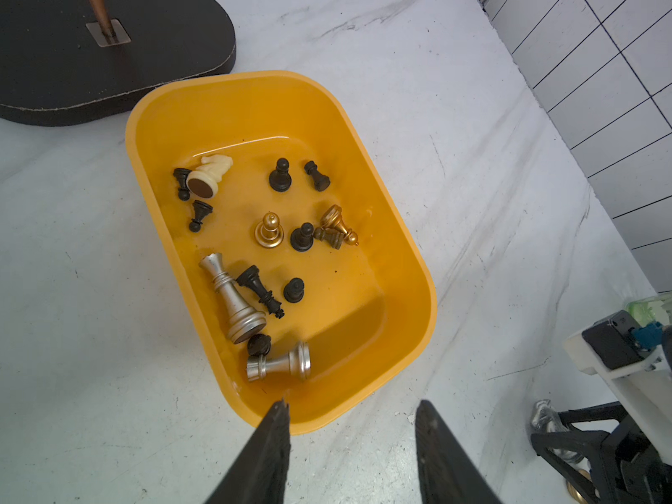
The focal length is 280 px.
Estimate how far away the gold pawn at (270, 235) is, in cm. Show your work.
Physical size ≈ 2.6 cm
Edges: (263, 217), (274, 246)
Size in the image = √((274 - 263)² + (246 - 217)²) = 31 px
Distance from the camera = focal length · physical size / size in the image = 280 · 2.6 / 31 = 23.5 cm
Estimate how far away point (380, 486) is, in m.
0.23
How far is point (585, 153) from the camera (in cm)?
50.3
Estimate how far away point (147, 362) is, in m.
0.20
